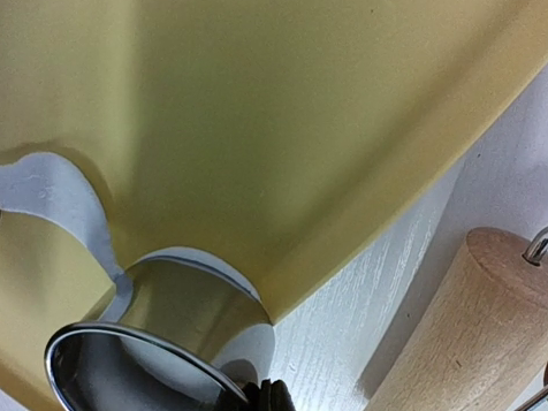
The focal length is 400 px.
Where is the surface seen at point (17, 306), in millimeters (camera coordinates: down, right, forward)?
(45, -111, 145)

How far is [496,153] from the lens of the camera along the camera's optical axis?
99 mm

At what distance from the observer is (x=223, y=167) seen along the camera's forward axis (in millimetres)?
107

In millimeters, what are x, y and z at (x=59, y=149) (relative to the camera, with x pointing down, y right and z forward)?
(-17, -66, 110)

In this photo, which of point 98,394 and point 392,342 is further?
point 392,342

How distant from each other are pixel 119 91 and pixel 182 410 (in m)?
0.10

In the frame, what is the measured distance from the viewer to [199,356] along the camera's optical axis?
0.263ft

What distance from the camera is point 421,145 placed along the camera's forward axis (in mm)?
95

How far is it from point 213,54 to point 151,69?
18 mm

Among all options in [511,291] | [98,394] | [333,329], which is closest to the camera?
[511,291]

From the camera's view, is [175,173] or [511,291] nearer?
[511,291]

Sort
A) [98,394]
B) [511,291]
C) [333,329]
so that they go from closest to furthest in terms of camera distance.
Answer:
1. [511,291]
2. [98,394]
3. [333,329]

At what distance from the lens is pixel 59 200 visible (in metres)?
0.12

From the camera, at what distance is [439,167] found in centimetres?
8.9

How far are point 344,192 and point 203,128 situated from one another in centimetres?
4.2

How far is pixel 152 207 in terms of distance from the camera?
0.378 feet

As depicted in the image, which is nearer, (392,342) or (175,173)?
(175,173)

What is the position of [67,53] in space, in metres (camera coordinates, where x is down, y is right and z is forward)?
(-0.043, -0.058, 0.096)

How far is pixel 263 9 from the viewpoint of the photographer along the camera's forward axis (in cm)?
8.8

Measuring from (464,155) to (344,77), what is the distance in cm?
4.0

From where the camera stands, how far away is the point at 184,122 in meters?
0.10

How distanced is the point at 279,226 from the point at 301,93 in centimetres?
3.8
